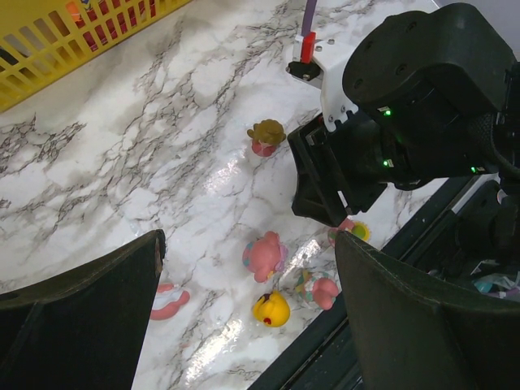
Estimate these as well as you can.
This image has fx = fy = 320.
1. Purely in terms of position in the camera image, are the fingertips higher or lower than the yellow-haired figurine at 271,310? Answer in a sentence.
The fingertips are higher in the camera image.
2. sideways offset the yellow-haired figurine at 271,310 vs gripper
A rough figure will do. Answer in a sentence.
Laterally, the yellow-haired figurine at 271,310 lies away from the gripper tips by 17 mm right.
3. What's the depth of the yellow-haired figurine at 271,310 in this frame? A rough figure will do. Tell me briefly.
The yellow-haired figurine at 271,310 sits 351 mm from the camera.
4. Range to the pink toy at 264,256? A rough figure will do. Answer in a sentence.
The camera is separated from the pink toy at 264,256 by 358 mm.
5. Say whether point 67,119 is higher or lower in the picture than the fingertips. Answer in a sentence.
Point 67,119 is higher in the picture.
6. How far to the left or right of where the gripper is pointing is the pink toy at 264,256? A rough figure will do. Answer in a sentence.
Centering the tool tip on the pink toy at 264,256 calls for a sideways translation of 9 mm right.
